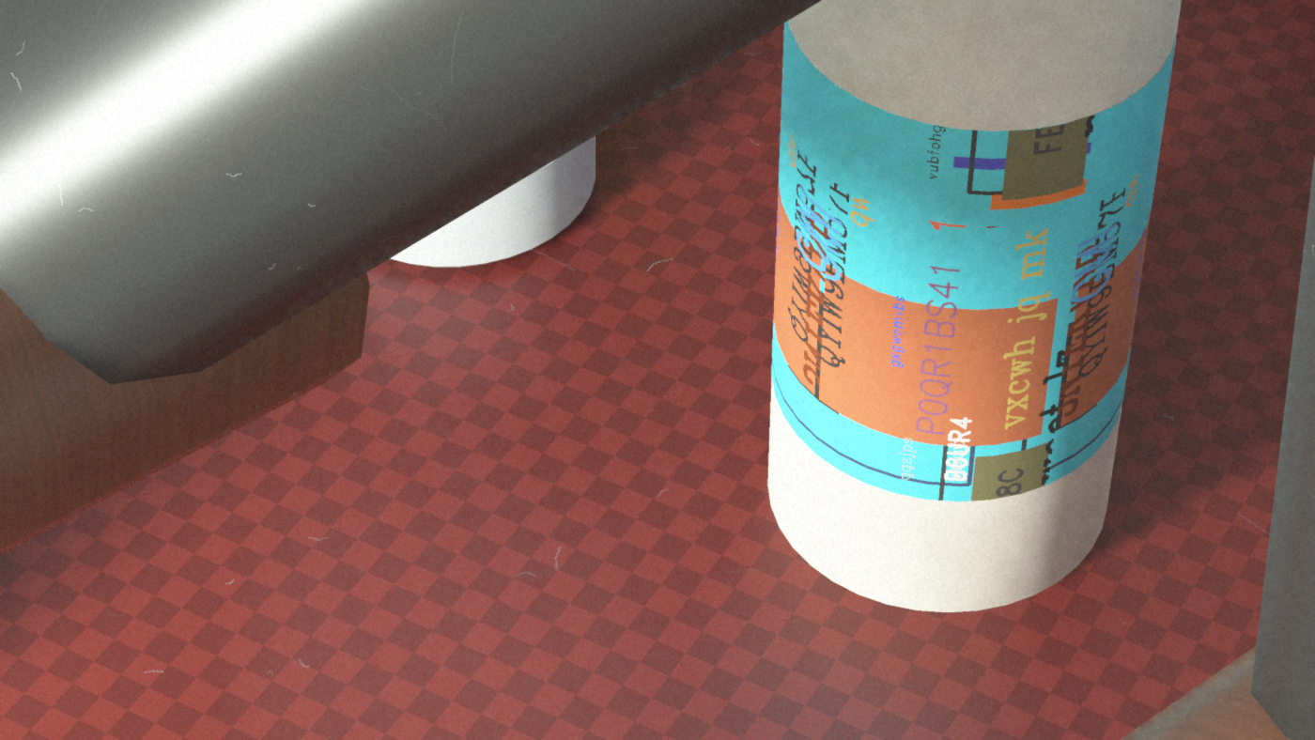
lens-to-spot at (723, 534) distance (centimetres):
79.1
the spot at (766, 350) distance to camera (centimetres):
84.1
camera range to the spot at (884, 731) (centimetres):
74.5
3D distance between the spot at (1129, 387) and the spot at (723, 534) (centimetres):
12.2
more remote of the spot at (1077, 22) and the spot at (1129, 387):
spot at (1129, 387)
sensor-to-spot at (977, 238) distance (centimetres):
68.6
range the spot at (977, 238) to the spot at (573, 554) (centimetres):
15.6
